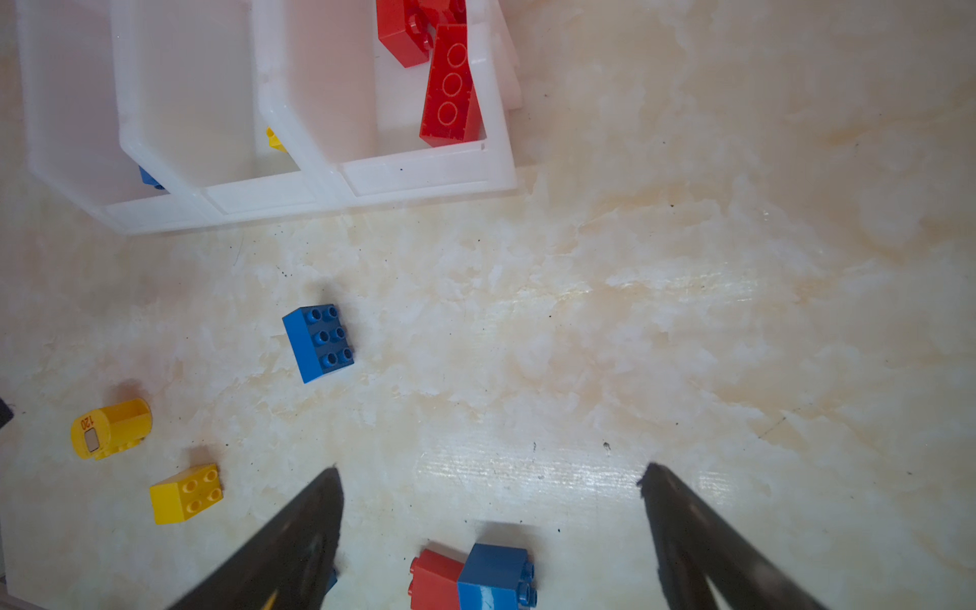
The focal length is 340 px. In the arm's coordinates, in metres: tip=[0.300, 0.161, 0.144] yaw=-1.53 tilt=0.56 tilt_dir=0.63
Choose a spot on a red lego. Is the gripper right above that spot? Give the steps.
Red lego: pixel (452, 113)
Where the gripper would land: (554, 373)
Offset right in the image ≈ -0.059 m
Offset up in the image ≈ 0.154 m
Image right, in the arm's axes = (cos(yaw), sin(yaw)) = (cos(-1.53), sin(-1.53)) = (0.041, -0.999)
Image up, in the arm's axes = (-sin(yaw), cos(yaw)) = (0.999, 0.041)
Move = offset right × image right + offset up × image up = -0.059 × (0.041, -0.999) + 0.154 × (0.999, 0.041) = (0.151, 0.065) m
Goal = tip + move = (0.300, 0.161) + (0.151, 0.065) = (0.451, 0.226) m
Distance to move = √(0.151² + 0.065²) = 0.164 m
Lined up (within 0.02 m)? 0.164 ≥ 0.02, so no
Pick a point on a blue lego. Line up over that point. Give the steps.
Blue lego: pixel (316, 333)
Where the gripper would land: (554, 373)
Offset right in the image ≈ -0.165 m
Offset up in the image ≈ 0.021 m
Image right, in the arm's axes = (cos(yaw), sin(yaw)) = (cos(-1.53), sin(-1.53)) = (0.041, -0.999)
Image up, in the arm's axes = (-sin(yaw), cos(yaw)) = (0.999, 0.041)
Move = offset right × image right + offset up × image up = -0.165 × (0.041, -0.999) + 0.021 × (0.999, 0.041) = (0.014, 0.166) m
Goal = tip + move = (0.300, 0.161) + (0.014, 0.166) = (0.314, 0.327) m
Distance to move = √(0.014² + 0.166²) = 0.167 m
Lined up before moving (within 0.02 m)? 0.167 ≥ 0.02, so no
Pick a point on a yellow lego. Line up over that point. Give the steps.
Yellow lego: pixel (181, 496)
Where the gripper would land: (554, 373)
Offset right in the image ≈ -0.310 m
Offset up in the image ≈ -0.113 m
Image right, in the arm's axes = (cos(yaw), sin(yaw)) = (cos(-1.53), sin(-1.53)) = (0.041, -0.999)
Image up, in the arm's axes = (-sin(yaw), cos(yaw)) = (0.999, 0.041)
Move = offset right × image right + offset up × image up = -0.310 × (0.041, -0.999) + (-0.113) × (0.999, 0.041) = (-0.126, 0.305) m
Goal = tip + move = (0.300, 0.161) + (-0.126, 0.305) = (0.174, 0.466) m
Distance to move = √((-0.126)² + 0.305²) = 0.330 m
Lined up before moving (within 0.02 m)? 0.330 ≥ 0.02, so no
